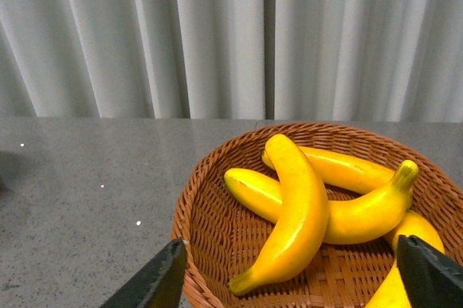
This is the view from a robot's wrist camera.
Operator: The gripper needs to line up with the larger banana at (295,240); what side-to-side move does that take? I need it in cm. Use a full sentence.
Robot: The lateral move that lines the hand up with the larger banana at (295,240) is 2.2cm right.
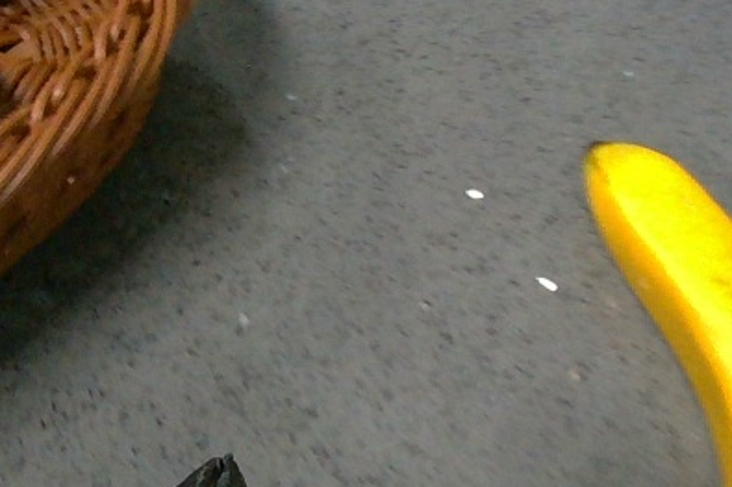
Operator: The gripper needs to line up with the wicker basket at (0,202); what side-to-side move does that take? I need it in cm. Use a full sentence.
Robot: The lateral move that lines the hand up with the wicker basket at (0,202) is 12.7cm left.
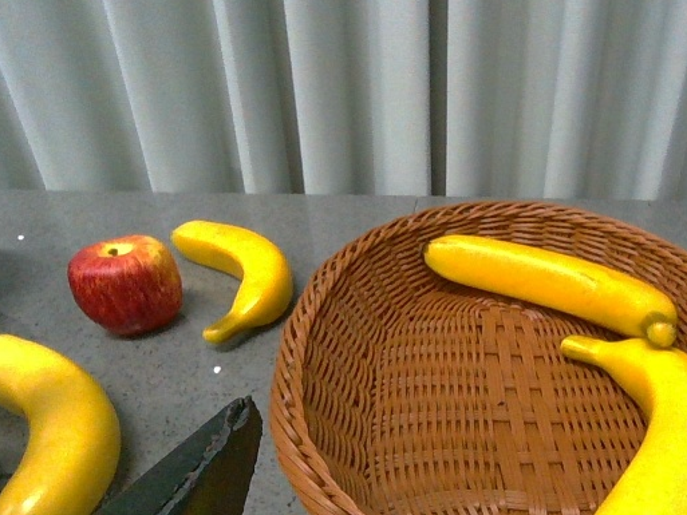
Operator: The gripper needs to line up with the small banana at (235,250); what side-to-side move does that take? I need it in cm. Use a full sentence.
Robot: The lateral move that lines the hand up with the small banana at (235,250) is 16.0cm left.
